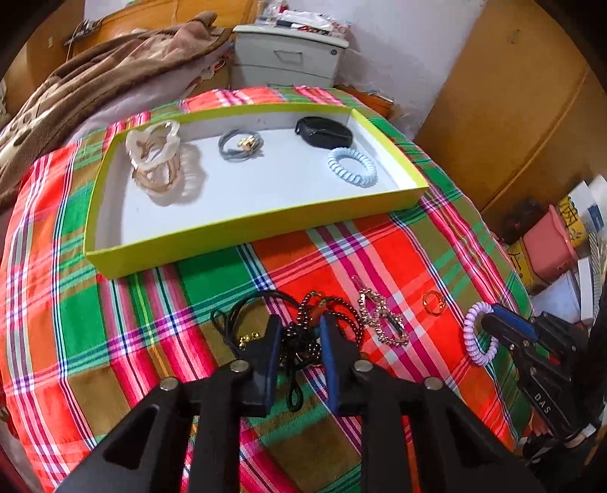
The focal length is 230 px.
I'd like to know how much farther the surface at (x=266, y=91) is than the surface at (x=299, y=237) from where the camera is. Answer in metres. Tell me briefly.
Around 0.106 m deeper.
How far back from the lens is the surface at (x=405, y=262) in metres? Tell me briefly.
Looks like 0.181 m.
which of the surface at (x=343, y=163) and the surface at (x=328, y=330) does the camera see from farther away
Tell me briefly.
The surface at (x=343, y=163) is the farther one.
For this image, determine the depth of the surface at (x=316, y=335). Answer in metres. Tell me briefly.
Its depth is about 0.132 m.
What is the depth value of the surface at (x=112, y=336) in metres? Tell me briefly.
The camera is 0.106 m from the surface at (x=112, y=336).
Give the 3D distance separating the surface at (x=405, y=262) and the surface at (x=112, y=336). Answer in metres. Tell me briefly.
Roughly 0.224 m in a straight line.
